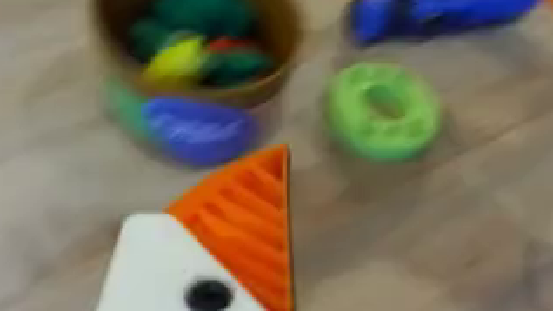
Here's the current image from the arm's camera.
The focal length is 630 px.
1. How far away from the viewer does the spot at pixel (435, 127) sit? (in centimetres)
Roughly 51.7 cm from the viewpoint.
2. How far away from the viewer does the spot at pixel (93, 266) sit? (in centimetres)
Roughly 40.1 cm from the viewpoint.
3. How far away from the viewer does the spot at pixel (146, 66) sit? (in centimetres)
Roughly 39.9 cm from the viewpoint.
